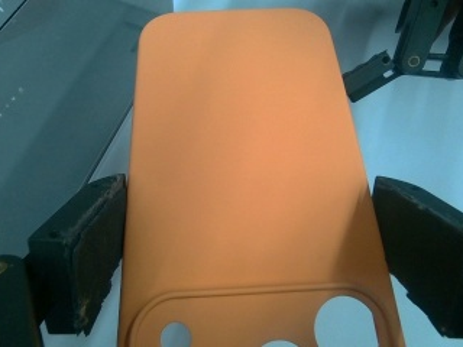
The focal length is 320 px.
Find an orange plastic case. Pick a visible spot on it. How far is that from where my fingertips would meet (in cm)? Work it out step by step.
Where the fingertips would meet: pixel (248, 194), depth ~ 11.4 cm
Orange plastic case: pixel (253, 242), depth ~ 7.9 cm
Forward = object depth - fingertip depth = 7.9 - 11.4 = -3.5 cm
Right of the fingertips ~ -0.1 cm
Down from the fingertips ~ 1.0 cm
Distance = sqrt(forward**2 + right**2 + down**2) = sqrt((-3.5)**2 + (-0.1)**2 + 1.0**2) = 3.6 cm
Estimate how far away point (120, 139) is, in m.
0.187
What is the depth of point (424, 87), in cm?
21.6
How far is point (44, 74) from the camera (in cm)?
20.0
